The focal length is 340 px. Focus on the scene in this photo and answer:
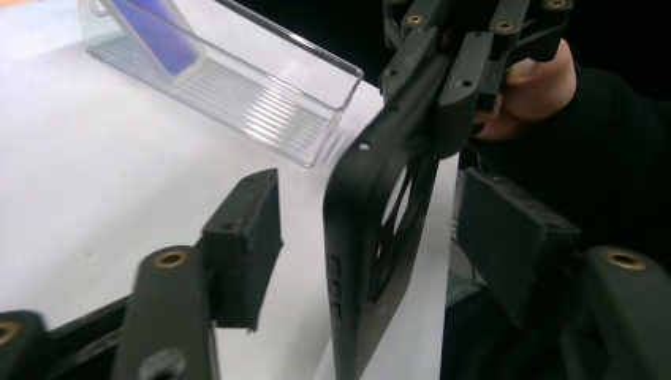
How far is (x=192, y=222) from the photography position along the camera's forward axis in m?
0.26

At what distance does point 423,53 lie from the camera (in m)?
0.12

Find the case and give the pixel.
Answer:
(372, 238)

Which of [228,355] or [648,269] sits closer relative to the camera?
[648,269]

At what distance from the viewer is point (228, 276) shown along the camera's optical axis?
0.248 feet

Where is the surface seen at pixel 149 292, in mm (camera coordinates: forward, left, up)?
(61, 33, -18)

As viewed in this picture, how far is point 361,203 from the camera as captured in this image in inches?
2.93

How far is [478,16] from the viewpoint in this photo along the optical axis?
0.534 ft

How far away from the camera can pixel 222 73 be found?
1.271 feet

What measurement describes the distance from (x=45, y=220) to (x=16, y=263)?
3.1 centimetres

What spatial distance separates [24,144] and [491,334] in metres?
0.39

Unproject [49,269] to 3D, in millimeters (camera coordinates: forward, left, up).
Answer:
(201, 169, -47)

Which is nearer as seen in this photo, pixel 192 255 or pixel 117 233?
pixel 192 255

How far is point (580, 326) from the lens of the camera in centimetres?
6.5

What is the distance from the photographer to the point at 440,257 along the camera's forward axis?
1.089 feet

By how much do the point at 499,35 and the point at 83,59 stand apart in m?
0.36

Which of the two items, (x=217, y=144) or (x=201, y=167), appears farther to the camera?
(x=217, y=144)

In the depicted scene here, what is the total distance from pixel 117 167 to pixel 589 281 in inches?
11.64
